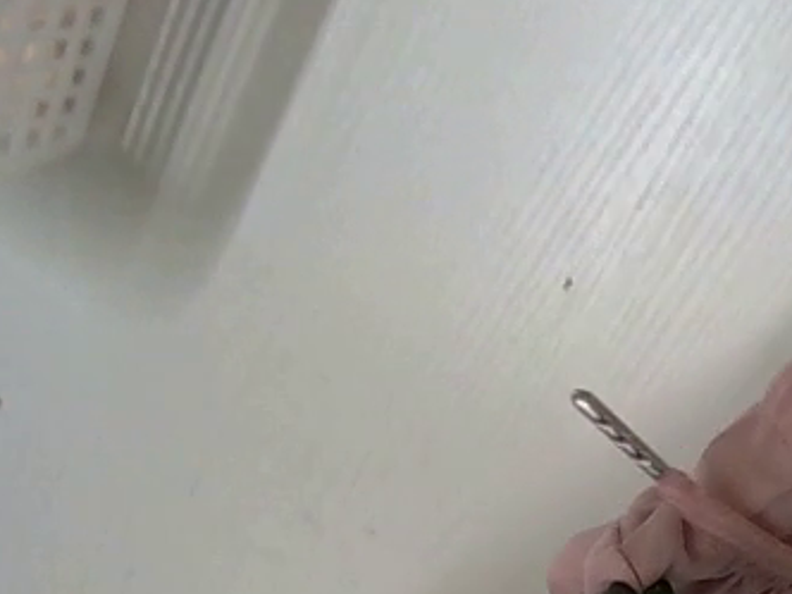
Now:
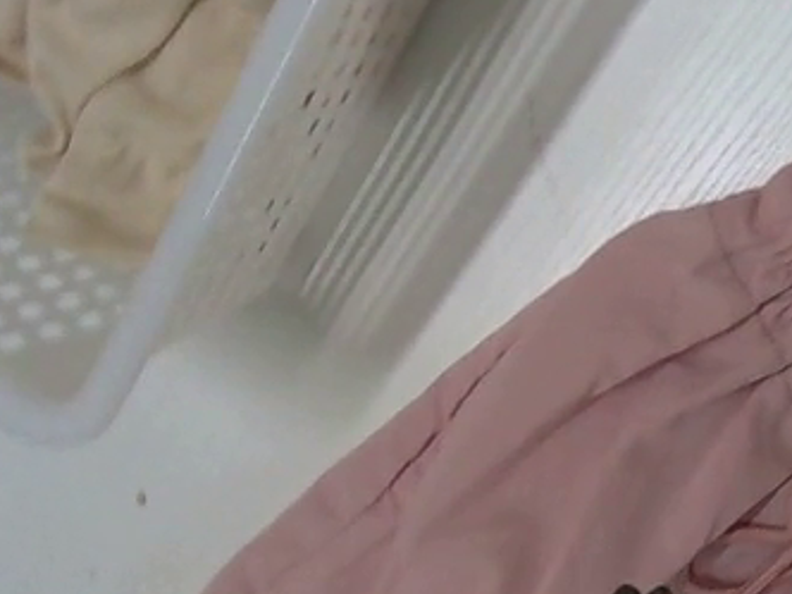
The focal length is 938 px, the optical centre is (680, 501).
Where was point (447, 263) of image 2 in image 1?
[273, 88]
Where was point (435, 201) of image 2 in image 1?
[250, 15]
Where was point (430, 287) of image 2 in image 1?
[259, 118]
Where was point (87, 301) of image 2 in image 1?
out of view
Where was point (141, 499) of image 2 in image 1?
out of view
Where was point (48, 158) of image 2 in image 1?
out of view
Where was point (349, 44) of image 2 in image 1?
out of view
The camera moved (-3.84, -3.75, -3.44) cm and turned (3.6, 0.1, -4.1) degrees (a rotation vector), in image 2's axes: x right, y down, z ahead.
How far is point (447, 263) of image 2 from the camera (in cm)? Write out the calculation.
Match in image 1: (273, 88)
Lens distortion: small
With the camera's turn undone = (273, 88) rotated by (-3.6, -0.1, 4.1) degrees = (309, 129)
Disparity in x = 309 − 447 = -138 px
Pixels from centre = 309 − 680 = -371 px
Depth = (focal length × move right − pixels from centre × move ahead) / disparity = (938 × (-3.84) − (-371) × (-3.44)) / (-138) = (-3601.92 − 1276.24) / (-138) = -4878.16 / (-138) = 35.3 cm
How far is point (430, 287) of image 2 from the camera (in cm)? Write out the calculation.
Match in image 1: (259, 118)
Lens distortion: small
With the camera's turn undone = (259, 118) rotated by (-3.6, -0.1, 4.1) degrees = (293, 157)
Disparity in x = 293 − 430 = -137 px
Pixels from centre = 293 − 680 = -387 px
Depth = (focal length × move right − pixels from centre × move ahead) / disparity = (938 × (-3.84) − (-387) × (-3.44)) / (-137) = (-3601.92 − 1331.28) / (-137) = -4933.2 / (-137) = 36.0 cm
